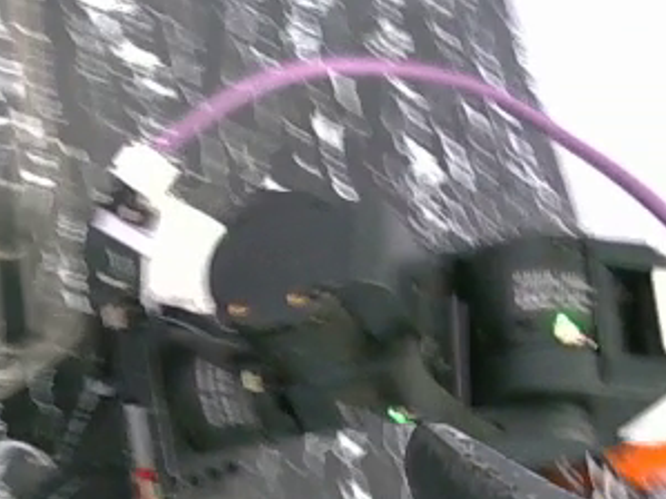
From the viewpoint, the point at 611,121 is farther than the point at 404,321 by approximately 761 millimetres.
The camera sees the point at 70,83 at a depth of 606 millimetres.
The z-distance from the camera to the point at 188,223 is 413 millimetres.
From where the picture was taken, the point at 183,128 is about 665 millimetres away.
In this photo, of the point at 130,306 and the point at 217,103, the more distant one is the point at 217,103.
